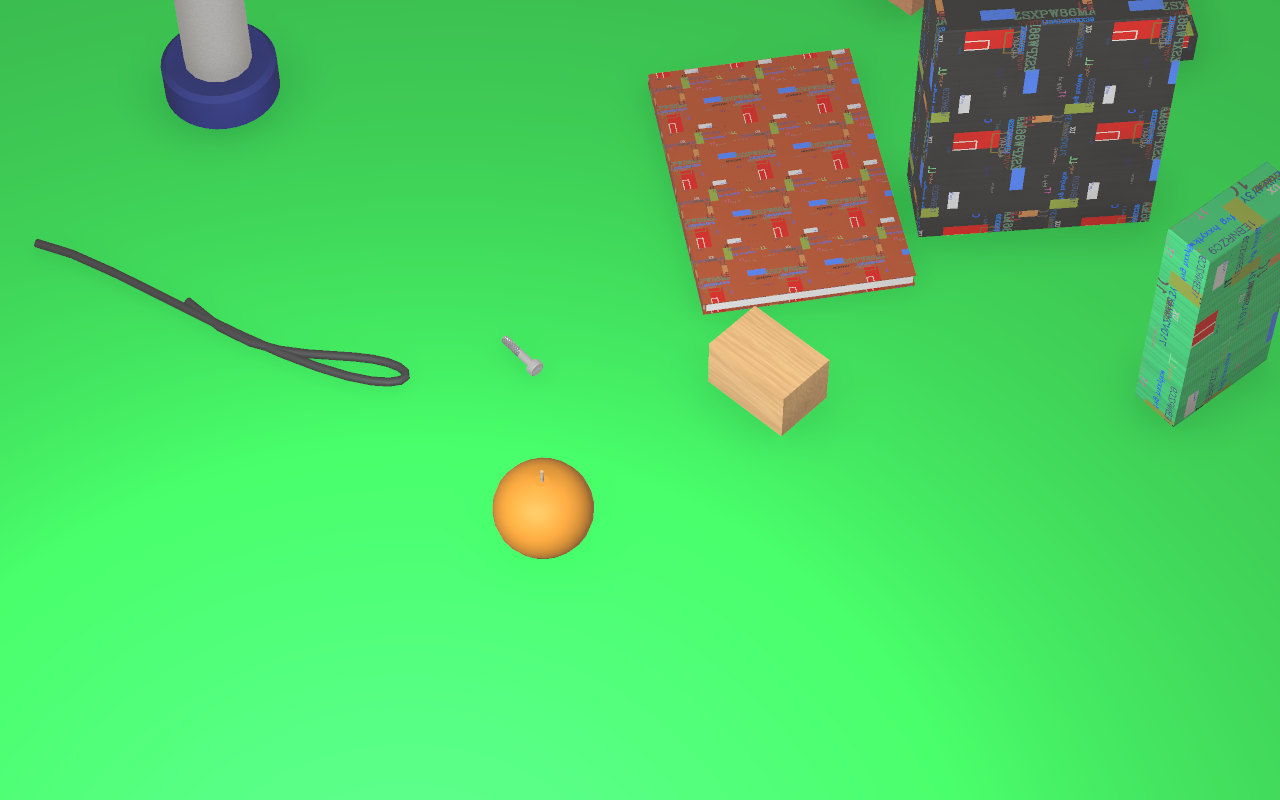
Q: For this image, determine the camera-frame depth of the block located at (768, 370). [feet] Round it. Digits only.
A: 7
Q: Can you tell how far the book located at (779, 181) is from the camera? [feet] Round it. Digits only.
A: 7
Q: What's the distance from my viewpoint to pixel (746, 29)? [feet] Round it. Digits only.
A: 8
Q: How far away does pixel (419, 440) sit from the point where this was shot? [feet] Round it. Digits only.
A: 7
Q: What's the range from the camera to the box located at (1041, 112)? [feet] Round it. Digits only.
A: 7
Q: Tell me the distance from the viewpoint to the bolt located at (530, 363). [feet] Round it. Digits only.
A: 7
